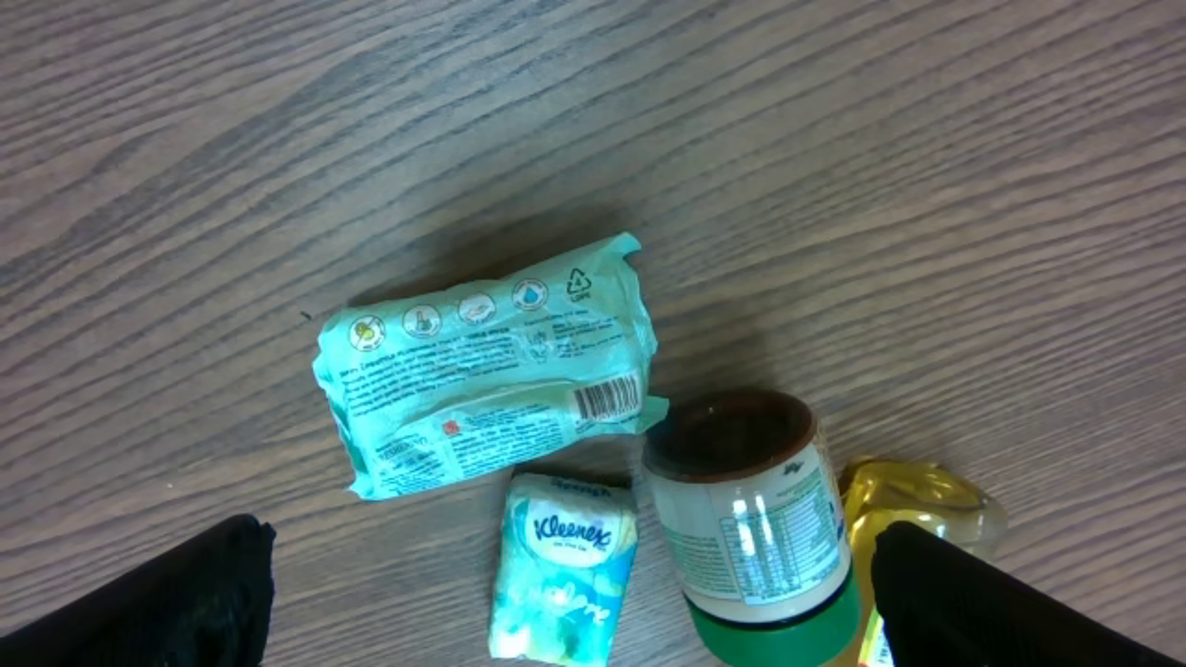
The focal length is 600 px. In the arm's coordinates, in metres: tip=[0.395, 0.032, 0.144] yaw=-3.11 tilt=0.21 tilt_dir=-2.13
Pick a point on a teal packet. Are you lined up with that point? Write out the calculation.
Teal packet: at (484, 371)
Where the gripper would land: (548, 338)
Offset right in the image ≈ -0.023 m
Offset up in the image ≈ -0.011 m
Image right, in the arm's axes = (cos(yaw), sin(yaw)) = (cos(-3.11), sin(-3.11)) = (-1.000, -0.032)
Image up, in the arm's axes = (-sin(yaw), cos(yaw)) = (0.032, -1.000)
Move = offset right × image right + offset up × image up = -0.023 × (-1.000, -0.032) + (-0.011) × (0.032, -1.000) = (0.023, 0.012) m
New position = tip + move = (0.395, 0.032) + (0.023, 0.012) = (0.418, 0.044) m
Distance to move = √(0.023² + 0.012²) = 0.026 m
Lined up (within 0.02 m)? 0.026 ≥ 0.02, so no
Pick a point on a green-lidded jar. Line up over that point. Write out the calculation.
Green-lidded jar: at (738, 465)
Where the gripper would land: (548, 338)
Offset right in the image ≈ 0.060 m
Offset up in the image ≈ -0.035 m
Image right, in the arm's axes = (cos(yaw), sin(yaw)) = (cos(-3.11), sin(-3.11)) = (-1.000, -0.032)
Image up, in the arm's axes = (-sin(yaw), cos(yaw)) = (0.032, -1.000)
Move = offset right × image right + offset up × image up = 0.060 × (-1.000, -0.032) + (-0.035) × (0.032, -1.000) = (-0.061, 0.033) m
New position = tip + move = (0.395, 0.032) + (-0.061, 0.033) = (0.334, 0.065) m
Distance to move = √((-0.061)² + 0.033²) = 0.069 m
Lined up to begin with (within 0.02 m)? 0.069 ≥ 0.02, so no
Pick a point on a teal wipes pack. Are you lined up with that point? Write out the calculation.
Teal wipes pack: at (569, 534)
Where the gripper would land: (548, 338)
Offset right in the image ≈ 0.007 m
Offset up in the image ≈ -0.076 m
Image right, in the arm's axes = (cos(yaw), sin(yaw)) = (cos(-3.11), sin(-3.11)) = (-1.000, -0.032)
Image up, in the arm's axes = (-sin(yaw), cos(yaw)) = (0.032, -1.000)
Move = offset right × image right + offset up × image up = 0.007 × (-1.000, -0.032) + (-0.076) × (0.032, -1.000) = (-0.009, 0.076) m
New position = tip + move = (0.395, 0.032) + (-0.009, 0.076) = (0.386, 0.108) m
Distance to move = √((-0.009)² + 0.076²) = 0.077 m
Lined up (within 0.02 m)? 0.077 ≥ 0.02, so no
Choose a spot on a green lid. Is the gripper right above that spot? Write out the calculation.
Green lid: at (829, 638)
Where the gripper would land: (548, 338)
Offset right in the image ≈ 0.095 m
Offset up in the image ≈ -0.100 m
Image right, in the arm's axes = (cos(yaw), sin(yaw)) = (cos(-3.11), sin(-3.11)) = (-1.000, -0.032)
Image up, in the arm's axes = (-sin(yaw), cos(yaw)) = (0.032, -1.000)
Move = offset right × image right + offset up × image up = 0.095 × (-1.000, -0.032) + (-0.100) × (0.032, -1.000) = (-0.098, 0.097) m
New position = tip + move = (0.395, 0.032) + (-0.098, 0.097) = (0.297, 0.129) m
Distance to move = √((-0.098)² + 0.097²) = 0.138 m
Lined up (within 0.02 m)? 0.138 ≥ 0.02, so no
